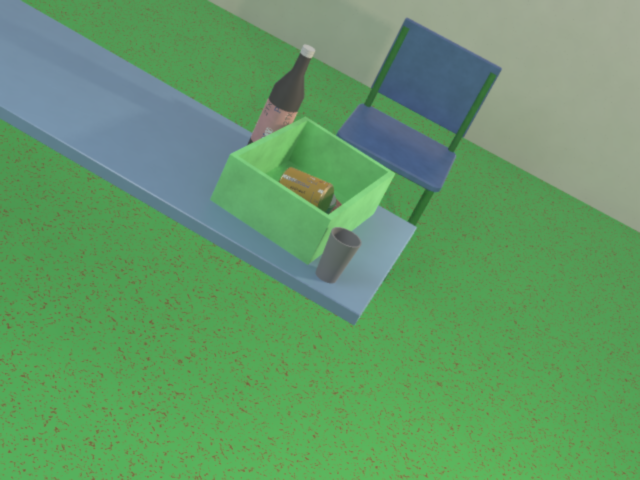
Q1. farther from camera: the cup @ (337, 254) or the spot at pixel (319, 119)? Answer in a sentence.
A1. The spot at pixel (319, 119) is further.

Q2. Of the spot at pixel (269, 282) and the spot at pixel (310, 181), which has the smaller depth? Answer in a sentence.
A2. The spot at pixel (310, 181) is closer.

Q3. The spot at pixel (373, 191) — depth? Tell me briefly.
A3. About 2.55 m.

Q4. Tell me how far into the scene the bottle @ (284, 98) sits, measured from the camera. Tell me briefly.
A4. Roughly 2.59 m from the viewpoint.

